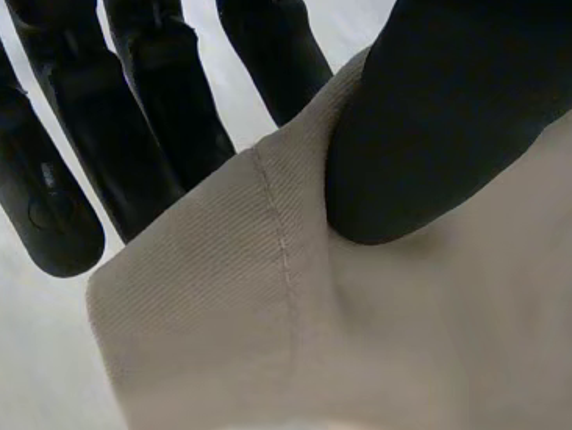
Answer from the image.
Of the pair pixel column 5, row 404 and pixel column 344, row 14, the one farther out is pixel column 344, row 14.
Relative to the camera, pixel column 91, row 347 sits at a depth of 56.0cm.
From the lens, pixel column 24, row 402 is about 52.4cm away.
